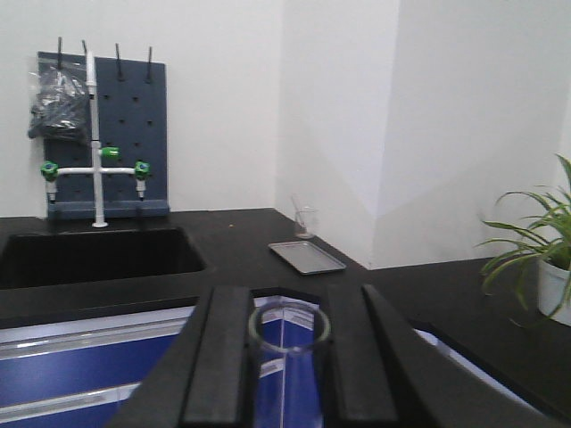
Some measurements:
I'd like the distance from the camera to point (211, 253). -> approx. 1.297 metres
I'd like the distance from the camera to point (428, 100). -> approx. 1.200 metres
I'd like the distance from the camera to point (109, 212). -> approx. 1.520 metres
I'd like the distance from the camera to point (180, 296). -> approx. 1.017 metres
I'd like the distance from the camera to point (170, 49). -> approx. 1.583 metres
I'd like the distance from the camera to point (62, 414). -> approx. 0.994 metres
